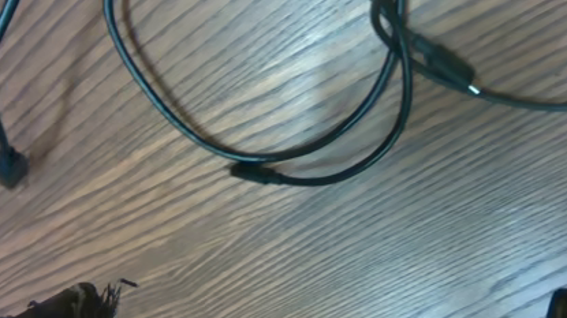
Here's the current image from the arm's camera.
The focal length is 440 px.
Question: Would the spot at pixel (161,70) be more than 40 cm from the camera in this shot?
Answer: no

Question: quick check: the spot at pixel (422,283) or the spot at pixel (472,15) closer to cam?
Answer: spot at pixel (472,15)

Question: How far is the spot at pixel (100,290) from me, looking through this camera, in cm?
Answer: 30.6

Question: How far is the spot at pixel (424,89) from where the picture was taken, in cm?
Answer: 21.6

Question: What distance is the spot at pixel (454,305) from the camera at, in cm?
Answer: 24.6

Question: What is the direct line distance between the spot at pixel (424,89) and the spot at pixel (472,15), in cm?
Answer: 4.1

